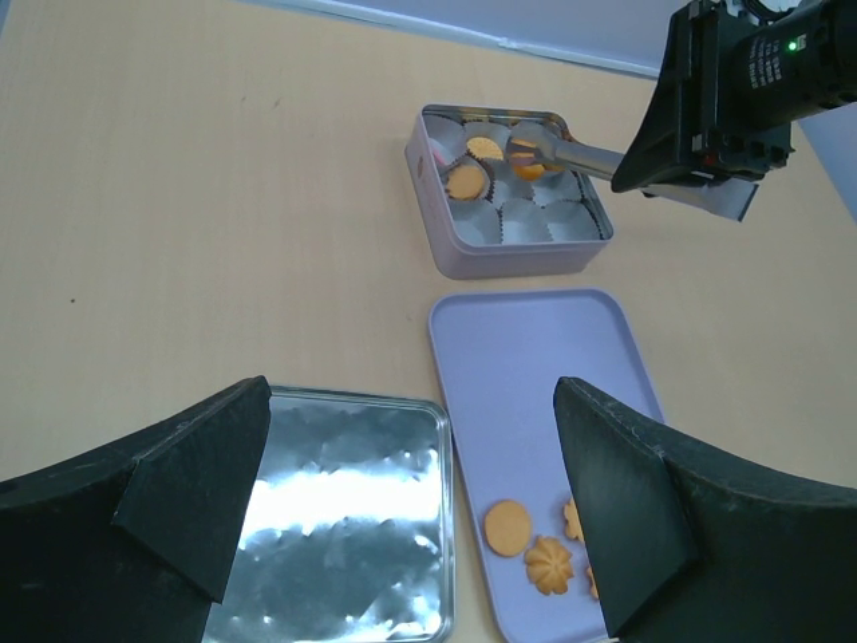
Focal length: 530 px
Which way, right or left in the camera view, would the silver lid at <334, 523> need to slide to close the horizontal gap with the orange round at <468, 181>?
right
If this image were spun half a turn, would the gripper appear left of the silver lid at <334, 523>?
yes
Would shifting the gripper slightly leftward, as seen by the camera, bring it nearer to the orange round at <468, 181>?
no
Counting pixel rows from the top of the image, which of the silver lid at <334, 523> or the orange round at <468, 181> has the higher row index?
the silver lid
